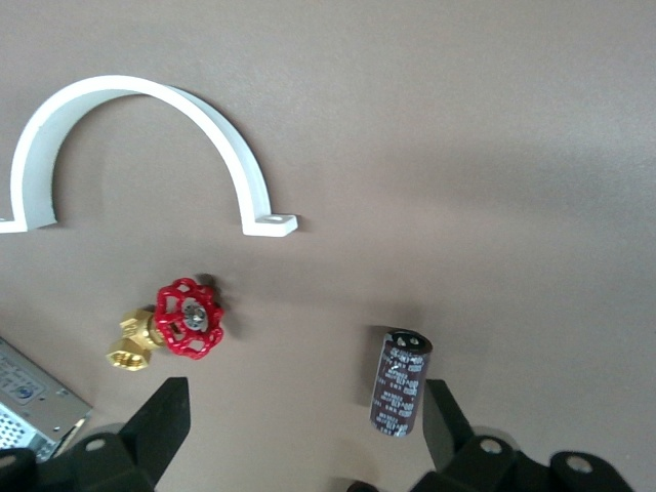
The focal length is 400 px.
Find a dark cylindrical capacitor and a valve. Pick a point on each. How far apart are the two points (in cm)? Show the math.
Dark cylindrical capacitor: at (401, 382), depth ≈ 24.0 cm
Valve: at (174, 325), depth ≈ 23.7 cm
Offset in the image plane ≈ 14.1 cm
Depth offset = 24.0 - 23.7 = 0.3 cm
Distance = √(offset in the image plane² + depth offset²) = √(14.1² + 0.3²) = 14.1 cm
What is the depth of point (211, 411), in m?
0.30
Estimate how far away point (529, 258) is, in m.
0.24
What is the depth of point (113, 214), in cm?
27.0
